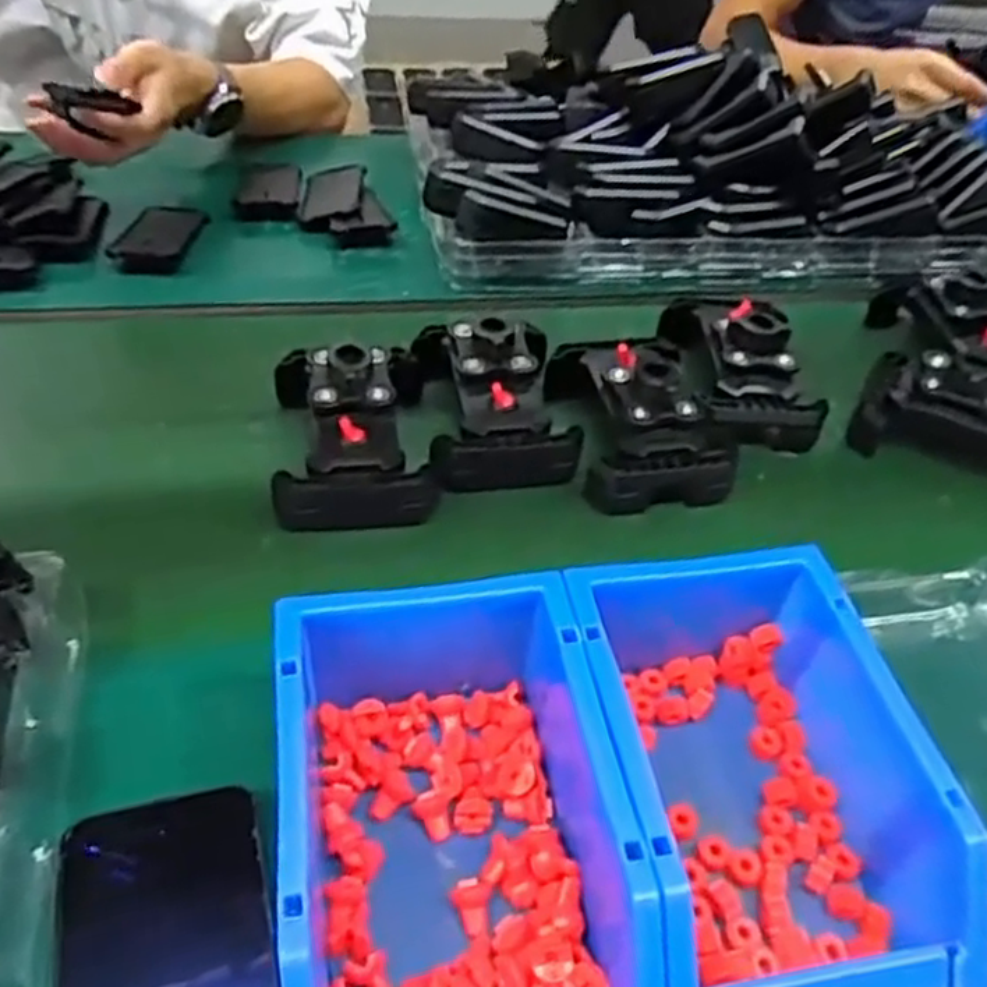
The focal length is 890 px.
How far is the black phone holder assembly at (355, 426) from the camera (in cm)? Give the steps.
Opposite edges: (355, 344), (355, 529)
True span ≈ 11.0 cm
Apparent span = 529 - 344 = 185 px
Depth = focal length * true span / apparent span = 890 * 11.0 / 185 = 52.9 cm
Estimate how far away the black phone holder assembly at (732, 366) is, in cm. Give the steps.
Opposite edges: (702, 300), (802, 453)
True span ≈ 12.3 cm
Apparent span = sqrt((802 - 702)^2 + (453 - 300)^2) = 183 px
Depth = focal length * true span / apparent span = 890 * 12.3 / 183 = 59.8 cm
